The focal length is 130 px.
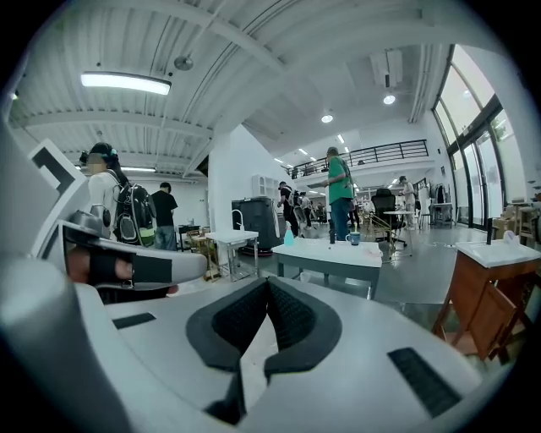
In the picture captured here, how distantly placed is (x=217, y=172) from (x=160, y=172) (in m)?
3.685

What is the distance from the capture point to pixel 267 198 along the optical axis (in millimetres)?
2213

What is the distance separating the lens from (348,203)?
4.607 feet

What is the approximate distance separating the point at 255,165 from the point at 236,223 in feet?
7.132

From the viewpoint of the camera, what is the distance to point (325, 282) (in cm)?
86.7

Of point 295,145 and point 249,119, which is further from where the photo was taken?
point 295,145

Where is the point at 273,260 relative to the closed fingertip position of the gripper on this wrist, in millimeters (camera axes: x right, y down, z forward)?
(77, 662, 1814)

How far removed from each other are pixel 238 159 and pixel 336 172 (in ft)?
8.543

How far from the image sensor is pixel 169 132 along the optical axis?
6.568 feet

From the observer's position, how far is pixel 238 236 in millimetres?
1466

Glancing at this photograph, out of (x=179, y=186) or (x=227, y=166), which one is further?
(x=179, y=186)

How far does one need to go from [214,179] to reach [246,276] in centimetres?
168.1

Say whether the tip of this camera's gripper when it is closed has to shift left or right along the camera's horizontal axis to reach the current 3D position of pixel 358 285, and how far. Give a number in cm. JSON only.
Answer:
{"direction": "right", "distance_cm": 70.9}

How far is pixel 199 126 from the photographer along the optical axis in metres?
2.095

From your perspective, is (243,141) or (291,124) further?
(291,124)

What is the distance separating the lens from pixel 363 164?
479.4 cm

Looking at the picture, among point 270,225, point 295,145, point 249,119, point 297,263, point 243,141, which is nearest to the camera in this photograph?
point 297,263

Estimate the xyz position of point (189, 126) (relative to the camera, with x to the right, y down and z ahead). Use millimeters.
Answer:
(-1530, -1698, 1945)

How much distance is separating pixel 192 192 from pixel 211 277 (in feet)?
13.133

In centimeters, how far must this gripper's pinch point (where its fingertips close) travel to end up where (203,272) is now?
6.0

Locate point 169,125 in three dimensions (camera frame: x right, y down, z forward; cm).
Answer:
(-178.7, -159.4, 166.6)

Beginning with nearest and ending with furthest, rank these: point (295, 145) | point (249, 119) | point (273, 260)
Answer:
point (273, 260), point (249, 119), point (295, 145)

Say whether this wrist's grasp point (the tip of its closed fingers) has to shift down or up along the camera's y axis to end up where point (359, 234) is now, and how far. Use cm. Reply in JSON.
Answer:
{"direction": "down", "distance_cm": 9.7}

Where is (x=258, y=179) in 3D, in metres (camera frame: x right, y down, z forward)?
(-0.305, -0.983, 3.552)

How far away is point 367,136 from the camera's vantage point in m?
4.646

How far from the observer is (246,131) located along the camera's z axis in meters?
3.529

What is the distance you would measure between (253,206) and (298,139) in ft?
21.020
